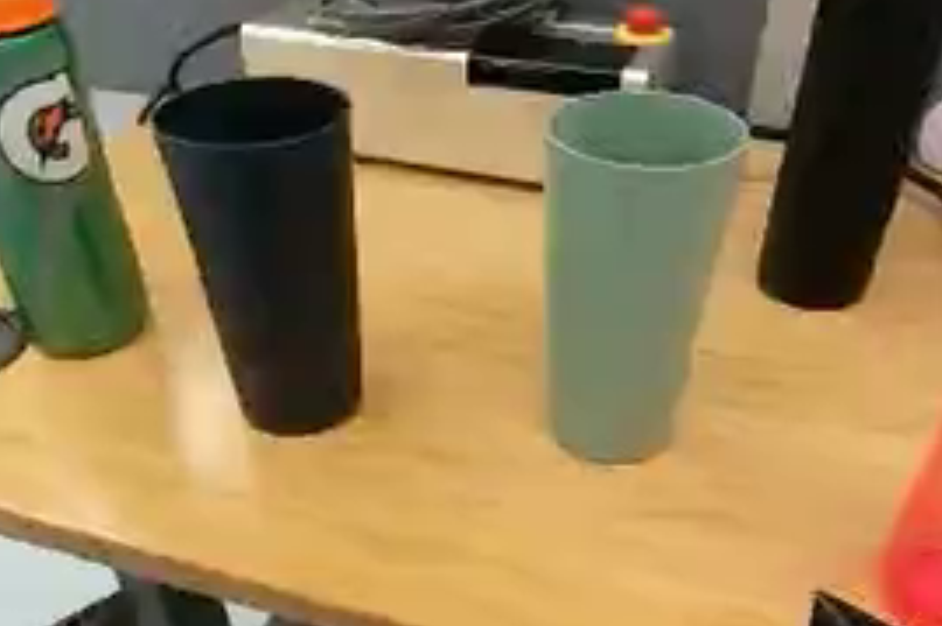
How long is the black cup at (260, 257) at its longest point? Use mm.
171mm
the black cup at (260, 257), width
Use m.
0.071m
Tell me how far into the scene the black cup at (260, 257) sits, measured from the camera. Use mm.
366mm
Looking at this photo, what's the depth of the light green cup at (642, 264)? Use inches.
13.7in
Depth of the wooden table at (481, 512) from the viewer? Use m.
0.399m
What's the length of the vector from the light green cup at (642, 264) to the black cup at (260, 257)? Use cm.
16.5cm
